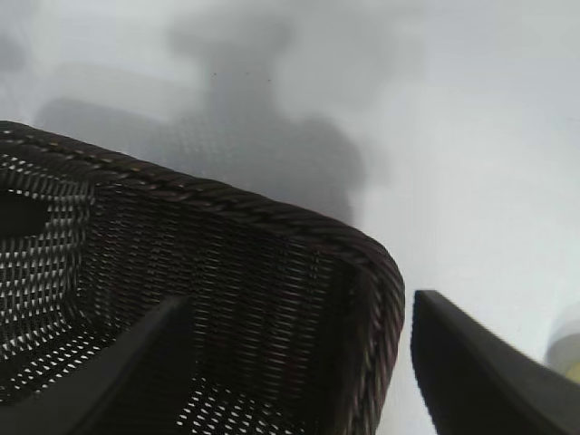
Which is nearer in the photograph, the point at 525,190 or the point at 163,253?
the point at 525,190

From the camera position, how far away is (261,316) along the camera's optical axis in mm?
324

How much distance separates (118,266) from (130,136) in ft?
0.336

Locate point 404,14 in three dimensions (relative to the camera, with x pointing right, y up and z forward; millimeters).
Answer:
(74, 128, 311)

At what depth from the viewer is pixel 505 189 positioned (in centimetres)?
28.6

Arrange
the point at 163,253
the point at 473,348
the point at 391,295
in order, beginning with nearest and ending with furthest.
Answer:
the point at 473,348
the point at 391,295
the point at 163,253

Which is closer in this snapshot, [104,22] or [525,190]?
[525,190]

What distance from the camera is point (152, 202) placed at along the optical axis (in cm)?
35.3

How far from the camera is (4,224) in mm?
318

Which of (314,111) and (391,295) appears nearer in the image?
(391,295)

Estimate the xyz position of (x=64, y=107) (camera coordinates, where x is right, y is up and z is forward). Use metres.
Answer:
(-0.188, 0.083, 0.387)

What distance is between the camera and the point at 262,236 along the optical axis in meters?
0.327

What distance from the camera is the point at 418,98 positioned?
0.305m

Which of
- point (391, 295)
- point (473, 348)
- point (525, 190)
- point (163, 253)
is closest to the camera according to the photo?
point (473, 348)

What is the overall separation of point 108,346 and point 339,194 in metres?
0.239

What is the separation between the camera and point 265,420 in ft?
1.033

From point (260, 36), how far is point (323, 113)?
77 mm

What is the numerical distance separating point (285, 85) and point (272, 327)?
171mm

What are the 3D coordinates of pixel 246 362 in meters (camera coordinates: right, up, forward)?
(-0.033, -0.109, 0.326)

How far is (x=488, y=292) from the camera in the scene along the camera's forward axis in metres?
0.286

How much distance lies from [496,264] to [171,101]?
25.7 cm

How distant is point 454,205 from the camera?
0.294 metres

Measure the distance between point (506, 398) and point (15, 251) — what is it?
13.52 inches
